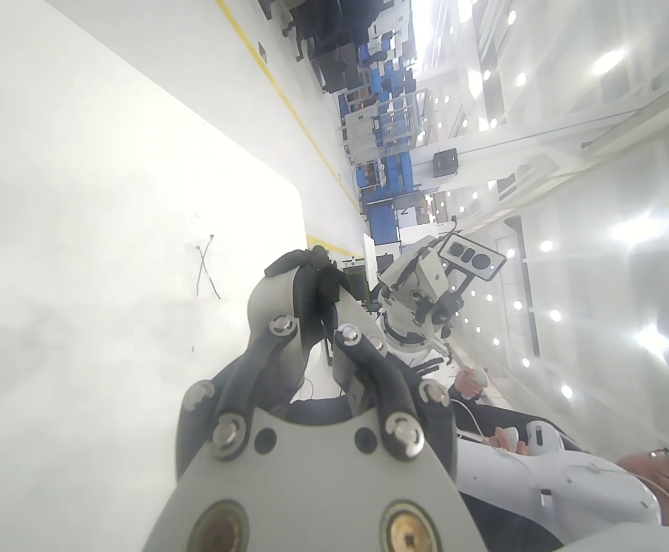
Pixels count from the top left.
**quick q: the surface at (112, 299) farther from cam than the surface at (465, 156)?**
No.

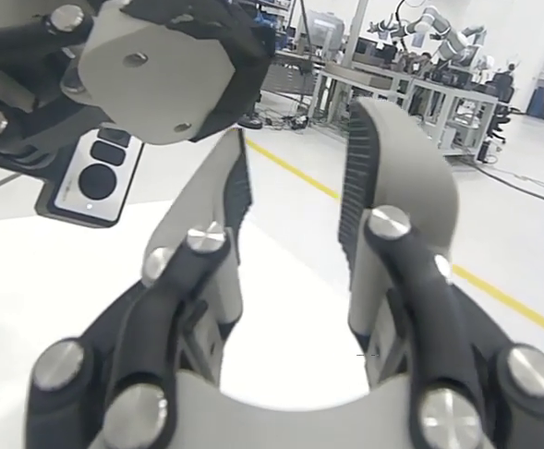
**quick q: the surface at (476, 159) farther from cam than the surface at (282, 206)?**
Yes.

